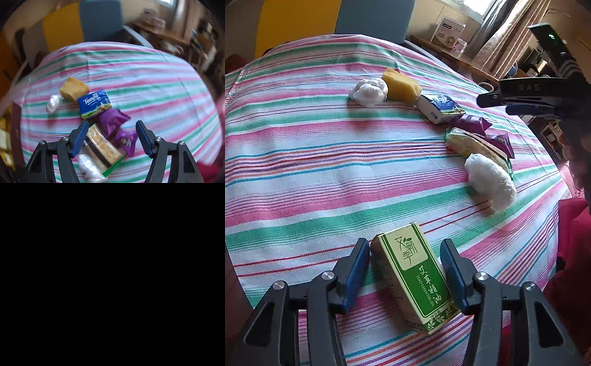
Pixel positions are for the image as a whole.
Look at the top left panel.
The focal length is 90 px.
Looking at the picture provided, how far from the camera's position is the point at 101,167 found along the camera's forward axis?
123mm

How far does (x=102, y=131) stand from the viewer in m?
0.172

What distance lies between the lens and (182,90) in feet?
0.761

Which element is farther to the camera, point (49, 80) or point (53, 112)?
point (49, 80)

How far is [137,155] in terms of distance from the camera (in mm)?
153

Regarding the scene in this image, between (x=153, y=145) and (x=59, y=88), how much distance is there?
11.65 inches

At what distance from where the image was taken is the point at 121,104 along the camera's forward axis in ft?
0.716

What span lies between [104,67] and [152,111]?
0.209 meters

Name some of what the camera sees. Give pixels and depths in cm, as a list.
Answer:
- cracker pack (102, 151): 14.0 cm
- blue Tempo tissue pack (95, 103): 19.3 cm

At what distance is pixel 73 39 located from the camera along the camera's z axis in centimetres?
59.0

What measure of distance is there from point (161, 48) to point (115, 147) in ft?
2.944

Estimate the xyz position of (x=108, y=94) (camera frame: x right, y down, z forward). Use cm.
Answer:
(-0.8, -1.1, 23.3)

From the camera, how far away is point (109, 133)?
161 mm

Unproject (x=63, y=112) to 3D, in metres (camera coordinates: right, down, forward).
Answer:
(-0.136, 0.038, 0.212)

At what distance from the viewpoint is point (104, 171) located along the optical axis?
0.119 metres

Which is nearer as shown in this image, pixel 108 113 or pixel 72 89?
pixel 108 113

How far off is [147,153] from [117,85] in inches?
7.99
